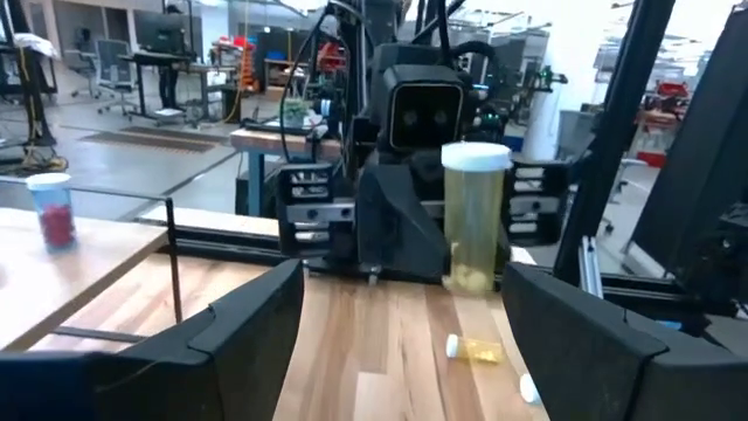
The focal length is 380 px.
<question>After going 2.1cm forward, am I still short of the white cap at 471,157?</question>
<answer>Yep</answer>
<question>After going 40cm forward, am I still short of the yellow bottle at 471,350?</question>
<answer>Nope</answer>
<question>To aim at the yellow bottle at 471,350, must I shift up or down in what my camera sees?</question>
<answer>down</answer>
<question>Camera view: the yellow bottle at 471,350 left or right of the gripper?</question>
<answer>right</answer>
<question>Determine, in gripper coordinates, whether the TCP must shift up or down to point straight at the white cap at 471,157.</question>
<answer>Up</answer>
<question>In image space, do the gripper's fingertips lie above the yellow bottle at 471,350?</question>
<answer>Yep</answer>
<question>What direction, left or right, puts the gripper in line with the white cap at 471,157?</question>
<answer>right</answer>
